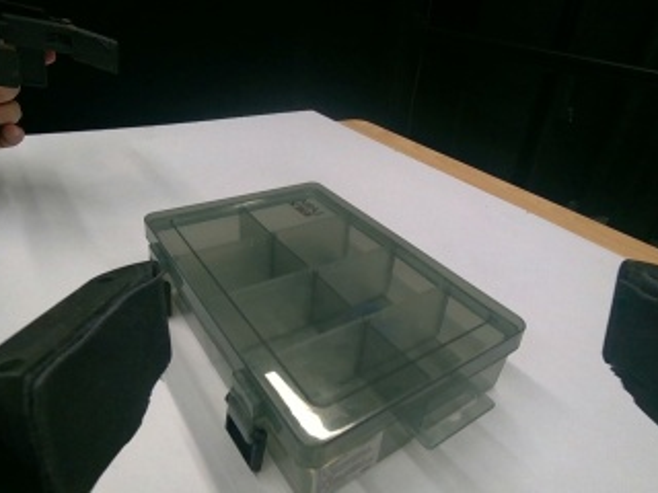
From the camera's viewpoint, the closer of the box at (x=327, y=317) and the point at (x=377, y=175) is the box at (x=327, y=317).
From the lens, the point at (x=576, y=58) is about 108 centimetres away.
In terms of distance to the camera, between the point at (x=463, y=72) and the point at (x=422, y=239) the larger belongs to the point at (x=463, y=72).
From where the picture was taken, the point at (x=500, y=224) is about 42 centimetres away.
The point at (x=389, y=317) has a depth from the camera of 23 centimetres.
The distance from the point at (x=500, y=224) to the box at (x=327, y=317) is 24 centimetres.
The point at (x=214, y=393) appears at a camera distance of 23 centimetres.
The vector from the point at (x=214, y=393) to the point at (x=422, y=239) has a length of 22 centimetres.
